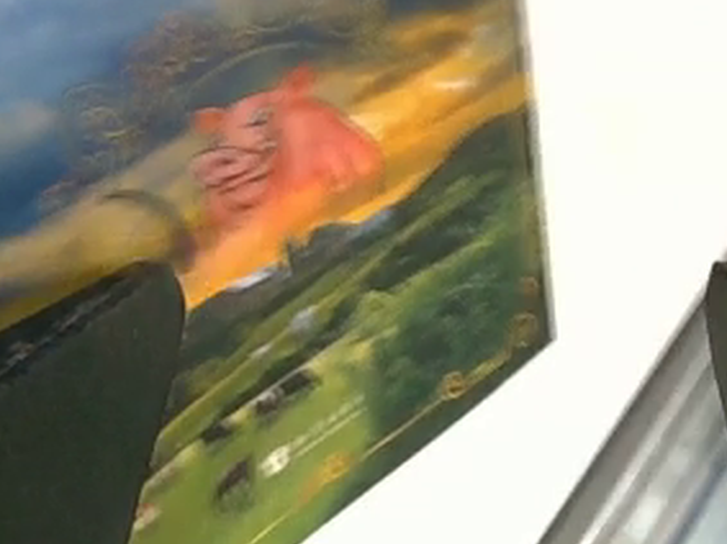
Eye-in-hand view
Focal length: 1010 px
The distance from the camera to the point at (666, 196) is 29.9 cm.
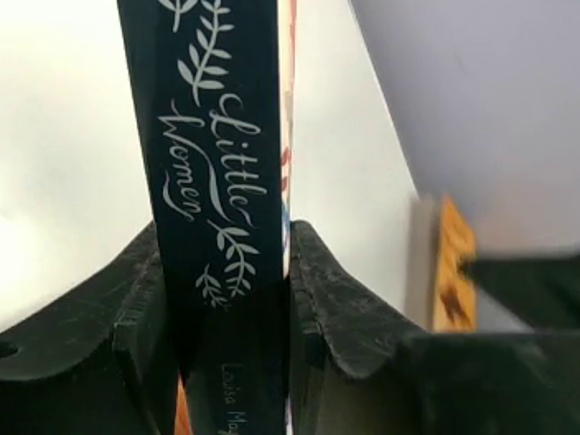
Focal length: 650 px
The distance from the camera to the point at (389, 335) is 8.2 cm.
